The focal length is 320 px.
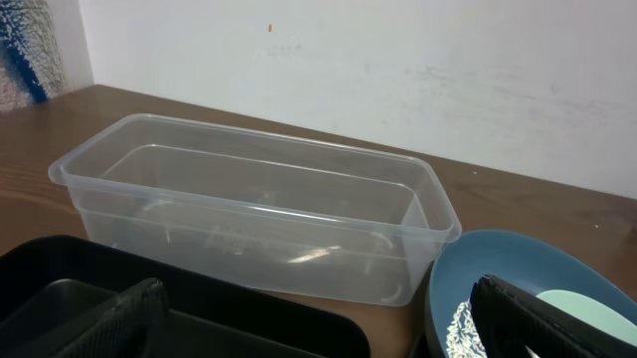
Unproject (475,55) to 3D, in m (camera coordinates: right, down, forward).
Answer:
(0.240, -0.196, 0.502)

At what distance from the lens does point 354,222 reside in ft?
0.804

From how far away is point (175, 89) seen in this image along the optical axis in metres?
0.643

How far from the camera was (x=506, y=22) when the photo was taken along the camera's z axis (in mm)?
471

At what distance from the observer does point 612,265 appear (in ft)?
1.264

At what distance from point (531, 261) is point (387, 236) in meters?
0.166

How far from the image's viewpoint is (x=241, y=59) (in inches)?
22.83

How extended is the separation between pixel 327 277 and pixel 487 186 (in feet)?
1.163

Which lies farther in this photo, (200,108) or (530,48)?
(200,108)

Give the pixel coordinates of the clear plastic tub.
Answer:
(250, 213)

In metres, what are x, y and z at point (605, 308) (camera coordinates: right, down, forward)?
(0.237, 0.107, 0.268)

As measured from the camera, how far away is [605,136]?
0.533 metres

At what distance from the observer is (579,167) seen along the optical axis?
565 millimetres

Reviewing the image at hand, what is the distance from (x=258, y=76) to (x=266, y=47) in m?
0.054

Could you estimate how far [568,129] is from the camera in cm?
53.7

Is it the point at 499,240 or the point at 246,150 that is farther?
the point at 246,150

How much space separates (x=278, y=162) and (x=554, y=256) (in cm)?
29.1

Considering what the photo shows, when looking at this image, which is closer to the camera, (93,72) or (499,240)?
(499,240)
